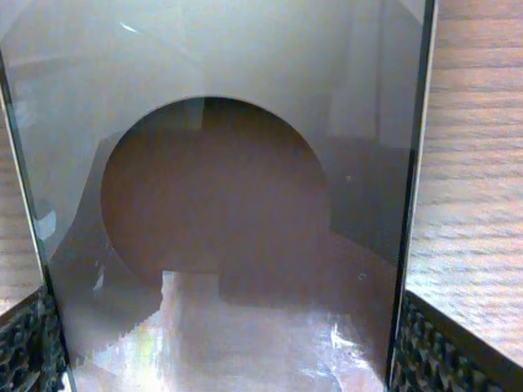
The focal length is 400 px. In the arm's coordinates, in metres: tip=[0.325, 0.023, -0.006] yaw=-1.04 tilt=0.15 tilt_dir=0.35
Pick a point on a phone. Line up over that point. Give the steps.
Phone: pixel (213, 75)
Where the gripper would land: (232, 312)
Gap right in the picture ≈ -0.004 m
Gap up in the picture ≈ 0.056 m
Picture right, in the arm's axes = (cos(yaw), sin(yaw)) = (cos(-1.04), sin(-1.04)) = (0.506, -0.862)
Picture up, in the arm's axes = (-sin(yaw), cos(yaw)) = (0.862, 0.506)
Move = gap right × picture right + gap up × picture up = -0.004 × (0.506, -0.862) + 0.056 × (0.862, 0.506) = (0.046, 0.032) m
New position = tip + move = (0.325, 0.023) + (0.046, 0.032) = (0.371, 0.055) m
Length of the move = √(0.046² + 0.032²) = 0.056 m
Lined up before moving (within 0.02 m)? 0.056 ≥ 0.02, so no
